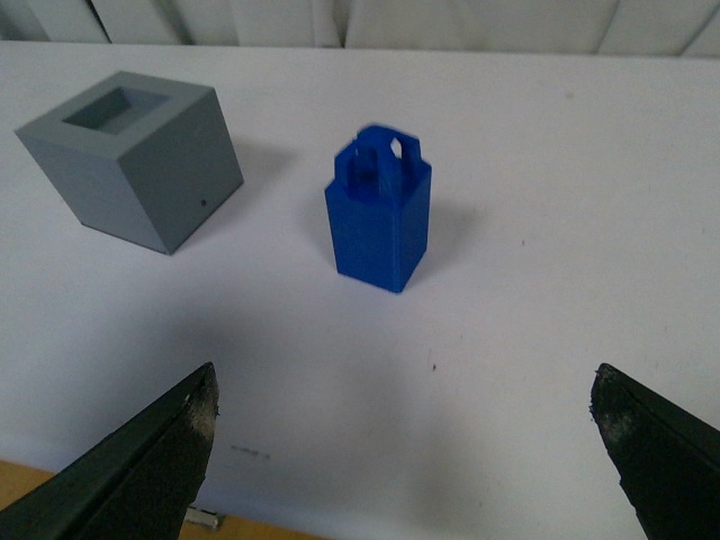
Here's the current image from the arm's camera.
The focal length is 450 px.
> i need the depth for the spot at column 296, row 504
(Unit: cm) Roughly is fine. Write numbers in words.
twenty centimetres
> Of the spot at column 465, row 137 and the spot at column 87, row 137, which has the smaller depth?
the spot at column 87, row 137
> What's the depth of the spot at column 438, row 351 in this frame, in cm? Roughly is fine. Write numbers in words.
twenty-five centimetres
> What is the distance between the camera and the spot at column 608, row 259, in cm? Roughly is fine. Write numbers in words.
twenty-nine centimetres
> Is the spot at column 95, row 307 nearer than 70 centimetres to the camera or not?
yes
